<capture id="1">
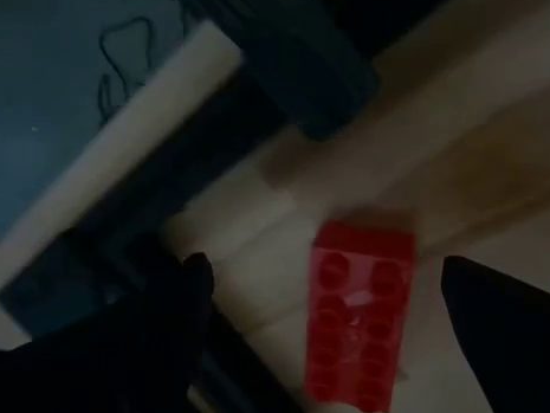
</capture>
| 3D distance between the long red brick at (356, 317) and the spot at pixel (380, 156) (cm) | 5.1 |
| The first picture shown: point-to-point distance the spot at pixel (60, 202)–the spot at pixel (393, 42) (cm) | 14.6 |
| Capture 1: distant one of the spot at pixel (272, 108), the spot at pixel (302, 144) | spot at pixel (302, 144) |
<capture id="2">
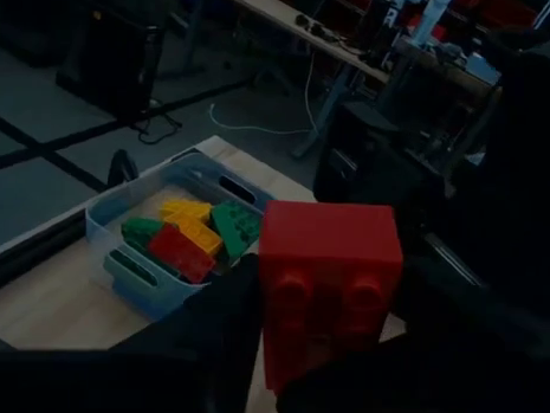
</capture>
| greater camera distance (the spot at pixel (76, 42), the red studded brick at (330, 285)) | spot at pixel (76, 42) |
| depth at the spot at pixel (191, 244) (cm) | 39.4 |
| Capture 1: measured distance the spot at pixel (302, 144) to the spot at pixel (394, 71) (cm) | 3.5 |
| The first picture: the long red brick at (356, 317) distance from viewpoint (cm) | 11.9 |
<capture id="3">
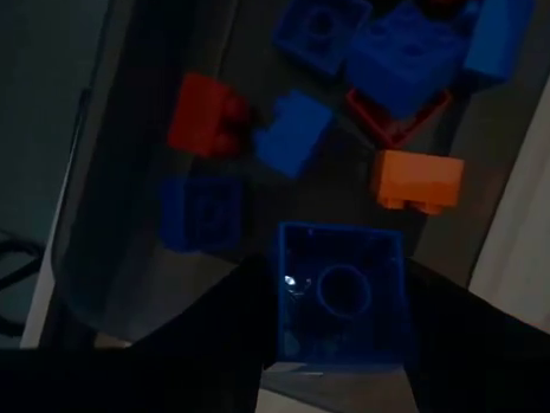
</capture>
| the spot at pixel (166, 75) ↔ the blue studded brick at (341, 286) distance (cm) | 13.7 |
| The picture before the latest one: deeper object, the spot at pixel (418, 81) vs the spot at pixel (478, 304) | spot at pixel (418, 81) |
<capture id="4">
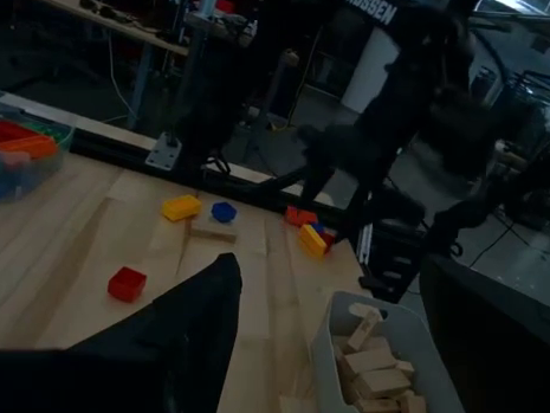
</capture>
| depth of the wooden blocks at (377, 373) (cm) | 42.4 |
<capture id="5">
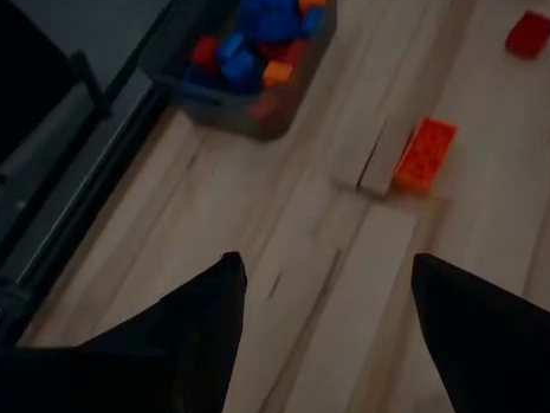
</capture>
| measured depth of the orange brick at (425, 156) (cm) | 32.1 |
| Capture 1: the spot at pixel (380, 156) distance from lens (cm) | 11.7 |
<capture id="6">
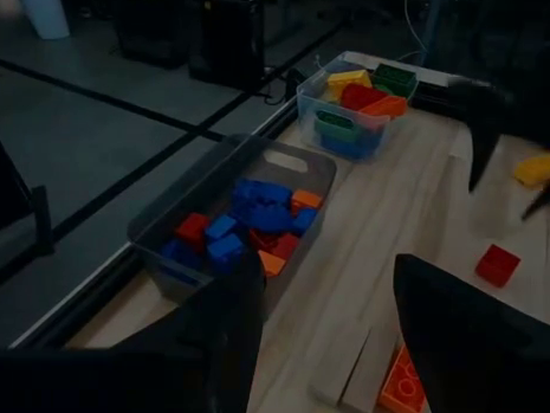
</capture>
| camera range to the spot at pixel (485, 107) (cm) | 32.5 |
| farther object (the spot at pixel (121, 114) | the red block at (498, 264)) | spot at pixel (121, 114) |
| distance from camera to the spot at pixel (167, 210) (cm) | 39.3 |
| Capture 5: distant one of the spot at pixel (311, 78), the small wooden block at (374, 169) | spot at pixel (311, 78) |
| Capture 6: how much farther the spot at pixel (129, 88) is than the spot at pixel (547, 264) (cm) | 212.5 |
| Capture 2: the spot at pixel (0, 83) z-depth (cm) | 208.6 |
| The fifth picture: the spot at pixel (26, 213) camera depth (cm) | 150.2 |
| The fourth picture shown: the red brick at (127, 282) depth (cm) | 46.1 |
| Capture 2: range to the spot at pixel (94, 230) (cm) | 35.6 |
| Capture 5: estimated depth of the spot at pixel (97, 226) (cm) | 39.6 |
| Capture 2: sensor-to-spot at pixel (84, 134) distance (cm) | 200.9 |
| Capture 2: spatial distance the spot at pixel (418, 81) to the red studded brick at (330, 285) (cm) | 291.2 |
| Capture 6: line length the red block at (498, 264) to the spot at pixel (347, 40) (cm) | 322.0 |
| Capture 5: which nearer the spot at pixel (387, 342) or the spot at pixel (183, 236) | spot at pixel (387, 342) |
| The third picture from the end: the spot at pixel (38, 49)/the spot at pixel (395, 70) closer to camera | spot at pixel (395, 70) |
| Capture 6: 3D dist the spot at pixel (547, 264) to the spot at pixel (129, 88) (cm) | 259.8 |
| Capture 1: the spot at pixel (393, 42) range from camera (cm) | 10.2 |
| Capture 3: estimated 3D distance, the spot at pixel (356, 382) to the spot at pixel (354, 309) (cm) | 13.2 |
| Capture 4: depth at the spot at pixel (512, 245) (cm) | 382.5 |
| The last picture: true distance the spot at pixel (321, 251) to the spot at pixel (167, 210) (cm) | 17.0 |
